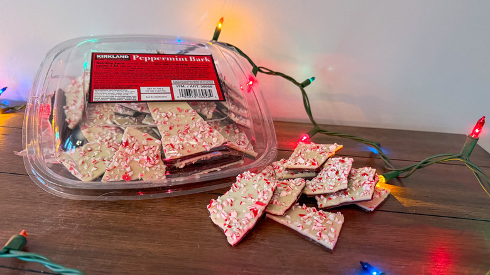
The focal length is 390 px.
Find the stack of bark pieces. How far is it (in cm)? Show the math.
Pixel: (290, 188)
Endpoints: (208, 211), (378, 179)
Span in pixels = √((378 - 208)² + (211 - 179)²) = 173 px
Real span ≈ 15.7 cm
Distance from the camera = focal length · real span / span in pixels = 390 · 15.7 / 173 = 35.4 cm
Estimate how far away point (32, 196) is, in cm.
34.5
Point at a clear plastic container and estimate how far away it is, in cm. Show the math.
Pixel: (91, 130)
Endpoints: (23, 128), (272, 126)
Span in pixels = √((272 - 23)² + (128 - 126)²) = 249 px
Real span ≈ 23.9 cm
Distance from the camera = focal length · real span / span in pixels = 390 · 23.9 / 249 = 37.4 cm
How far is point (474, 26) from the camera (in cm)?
46.8
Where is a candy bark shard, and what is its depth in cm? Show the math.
Pixel: (183, 130)
Endpoints: (148, 106), (215, 147)
Span in pixels = √((215 - 148)² + (147 - 106)²) = 79 px
Real span ≈ 7.5 cm
Distance from the camera = focal length · real span / span in pixels = 390 · 7.5 / 79 = 37.0 cm
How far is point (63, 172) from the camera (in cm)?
35.9
